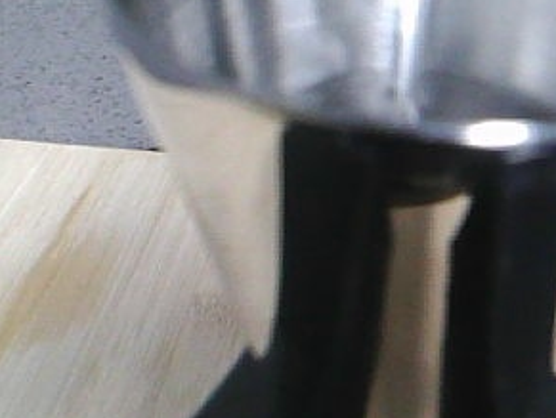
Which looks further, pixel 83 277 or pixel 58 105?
pixel 58 105

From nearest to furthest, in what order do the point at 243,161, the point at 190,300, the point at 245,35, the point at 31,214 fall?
the point at 243,161, the point at 245,35, the point at 190,300, the point at 31,214

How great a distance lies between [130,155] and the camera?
32.2 cm

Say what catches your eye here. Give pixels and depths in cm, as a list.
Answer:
- jigger [432,42]: 10.0 cm

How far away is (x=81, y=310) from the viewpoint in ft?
0.87

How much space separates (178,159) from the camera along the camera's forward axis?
2.59 inches

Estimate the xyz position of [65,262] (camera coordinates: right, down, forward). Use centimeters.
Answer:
(-5.9, 1.4, 27.9)

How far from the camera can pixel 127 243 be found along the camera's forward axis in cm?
28.6

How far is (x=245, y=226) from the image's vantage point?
0.201 feet

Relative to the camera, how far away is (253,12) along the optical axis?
89mm

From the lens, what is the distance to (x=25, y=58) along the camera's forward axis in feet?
1.36

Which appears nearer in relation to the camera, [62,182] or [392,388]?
[392,388]

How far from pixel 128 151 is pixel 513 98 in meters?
0.23

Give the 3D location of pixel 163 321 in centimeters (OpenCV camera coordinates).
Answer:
(-3.0, 2.9, 26.0)

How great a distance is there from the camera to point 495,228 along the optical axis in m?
0.05

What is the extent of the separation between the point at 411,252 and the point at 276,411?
31mm

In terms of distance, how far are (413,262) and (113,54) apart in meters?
0.38
